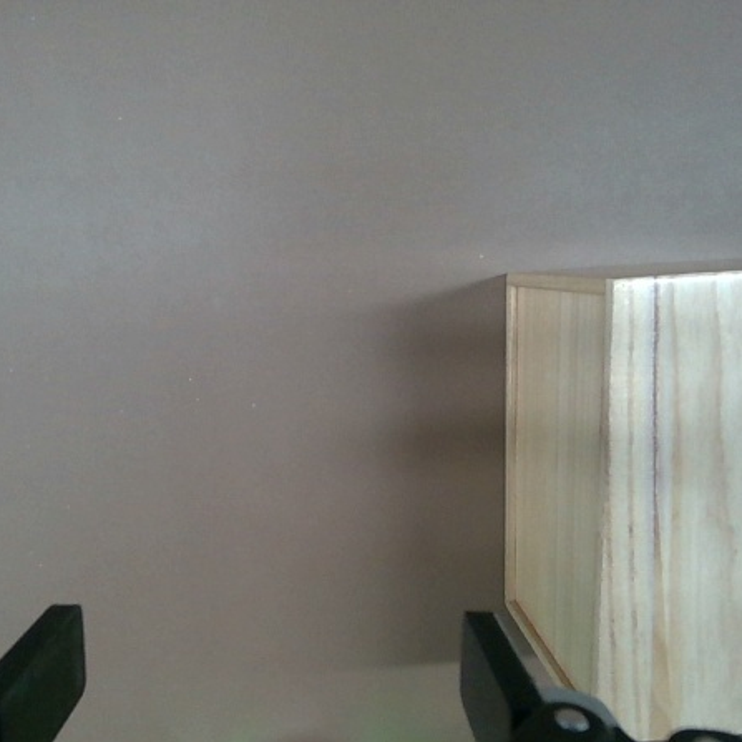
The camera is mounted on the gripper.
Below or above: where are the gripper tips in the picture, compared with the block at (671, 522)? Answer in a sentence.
The gripper tips appear below the block at (671, 522) in the picture.
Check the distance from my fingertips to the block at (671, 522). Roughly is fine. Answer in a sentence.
The gap is 38 centimeters.
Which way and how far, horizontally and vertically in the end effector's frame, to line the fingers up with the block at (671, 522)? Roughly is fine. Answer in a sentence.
Shift 26 centimeters to the right and 4 centimeters down.
